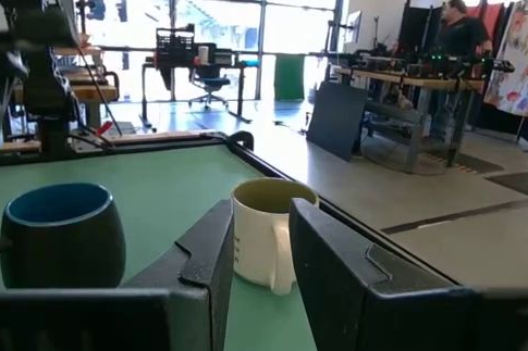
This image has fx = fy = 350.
### Is there more horizontal room between the blue mug at (64, 248) and the right edge of the photo than between it and the left edge?
yes

### Printed on a clear overhead transparency and flipped over, which side of the olive-lined mug at (270, 234) would the blue mug at (64, 248) show up on, left or right?
right

